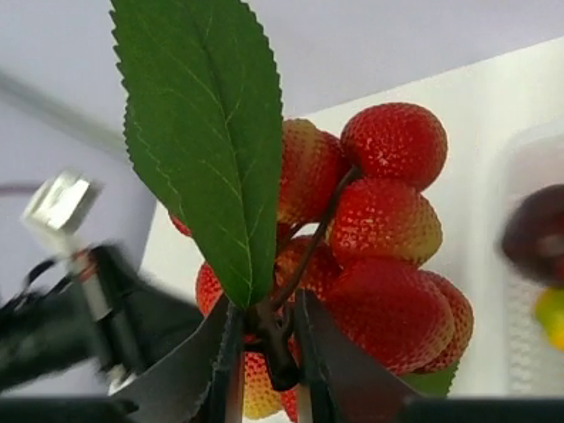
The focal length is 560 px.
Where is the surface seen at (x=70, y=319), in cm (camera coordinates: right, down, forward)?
(-14.7, 7.5, 38.4)

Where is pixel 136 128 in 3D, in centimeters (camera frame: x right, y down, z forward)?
(-3.0, -1.7, 11.5)

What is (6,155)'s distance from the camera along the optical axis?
88.0cm

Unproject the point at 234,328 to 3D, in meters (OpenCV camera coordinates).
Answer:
(-0.009, 0.023, 0.110)

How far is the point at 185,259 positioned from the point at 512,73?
1.823 ft

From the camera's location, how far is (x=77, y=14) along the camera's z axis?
69.9 centimetres

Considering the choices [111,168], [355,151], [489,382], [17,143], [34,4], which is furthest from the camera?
[111,168]

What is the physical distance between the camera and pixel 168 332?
0.397 m

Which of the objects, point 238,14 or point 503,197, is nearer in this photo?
point 238,14

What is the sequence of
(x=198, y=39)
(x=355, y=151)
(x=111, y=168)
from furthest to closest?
(x=111, y=168) > (x=355, y=151) > (x=198, y=39)

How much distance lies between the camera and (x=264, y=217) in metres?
0.125

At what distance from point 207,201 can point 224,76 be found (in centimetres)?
2.7

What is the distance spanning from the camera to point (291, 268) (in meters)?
0.166

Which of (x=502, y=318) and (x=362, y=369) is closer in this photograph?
(x=362, y=369)

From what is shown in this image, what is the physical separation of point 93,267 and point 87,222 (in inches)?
24.69

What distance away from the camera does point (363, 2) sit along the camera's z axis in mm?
599

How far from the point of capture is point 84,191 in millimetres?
398

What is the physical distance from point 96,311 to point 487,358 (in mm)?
363

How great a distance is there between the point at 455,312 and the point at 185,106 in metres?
0.105

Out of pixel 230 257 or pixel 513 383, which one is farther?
pixel 513 383

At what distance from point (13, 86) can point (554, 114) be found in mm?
776

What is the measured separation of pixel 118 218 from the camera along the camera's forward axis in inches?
40.26

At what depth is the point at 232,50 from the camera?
0.119 meters
